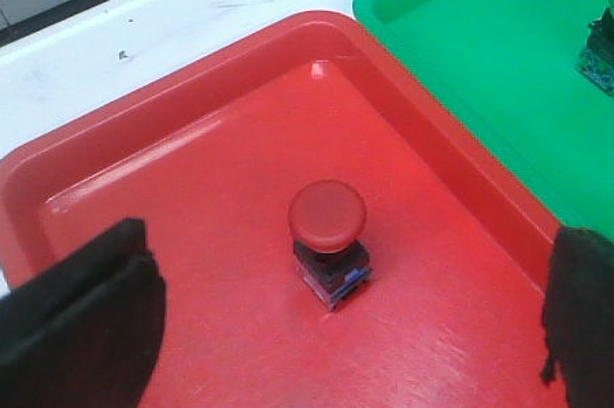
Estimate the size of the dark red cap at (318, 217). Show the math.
True span ≈ 3.6 cm
Opposite edges: (289, 217), (365, 217)
Apparent span = 365 − 289 = 76 px
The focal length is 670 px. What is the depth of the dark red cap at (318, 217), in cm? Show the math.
Depth = focal length × true span ÷ apparent span = 670 × 3.6 ÷ 76 = 31.7 cm
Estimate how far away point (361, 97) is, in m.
0.46
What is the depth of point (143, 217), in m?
0.41
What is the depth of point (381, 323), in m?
0.37
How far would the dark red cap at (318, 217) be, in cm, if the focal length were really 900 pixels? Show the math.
Depth = focal length × true span ÷ apparent span = 900 × 3.6 ÷ 76 = 42.6 cm
